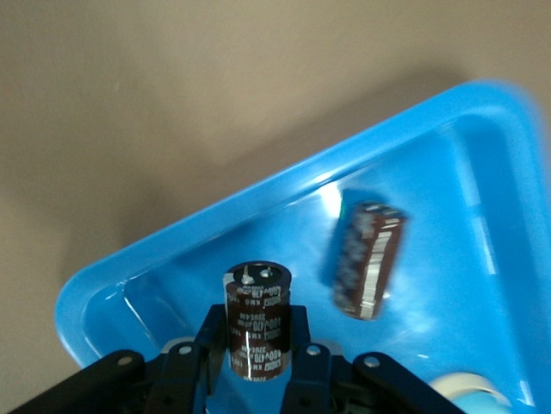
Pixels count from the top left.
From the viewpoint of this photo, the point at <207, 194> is 18.6 centimetres away.
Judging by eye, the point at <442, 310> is 22.3 centimetres from the camera.
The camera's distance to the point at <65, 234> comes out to 18.5 centimetres.
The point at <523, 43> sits 17.9 centimetres from the camera.
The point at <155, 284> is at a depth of 19.6 centimetres.
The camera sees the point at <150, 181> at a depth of 18.1 centimetres.
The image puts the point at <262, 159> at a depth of 18.4 centimetres.
